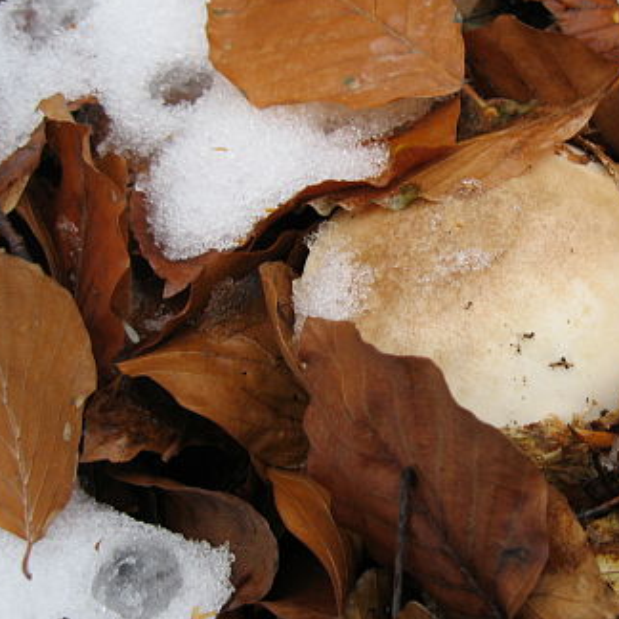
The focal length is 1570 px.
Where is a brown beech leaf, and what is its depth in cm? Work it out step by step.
Location: (449, 482)
Edge pixels: (304, 325), (522, 604)
Size in pixels = sqrt((522 - 304)^2 + (604 - 325)^2) = 354 px
Real size ≈ 7.5 cm
Distance from the camera = focal length * real size / size in pixels = 1570 * 7.5 / 354 = 33.3 cm
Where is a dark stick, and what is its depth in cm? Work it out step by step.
Location: (402, 535)
Edge pixels: (394, 616), (409, 467)
Size in pixels = sqrt((409 - 394)^2 + (616 - 467)^2) = 150 px
Real size ≈ 3.2 cm
Distance from the camera = focal length * real size / size in pixels = 1570 * 3.2 / 150 = 33.5 cm
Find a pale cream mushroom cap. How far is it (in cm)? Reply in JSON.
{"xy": [512, 289], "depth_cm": 35.3}
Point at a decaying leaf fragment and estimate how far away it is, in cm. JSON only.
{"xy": [331, 14], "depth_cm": 38.7}
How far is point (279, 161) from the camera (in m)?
0.386
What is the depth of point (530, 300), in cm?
35.2
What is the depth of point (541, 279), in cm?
35.4
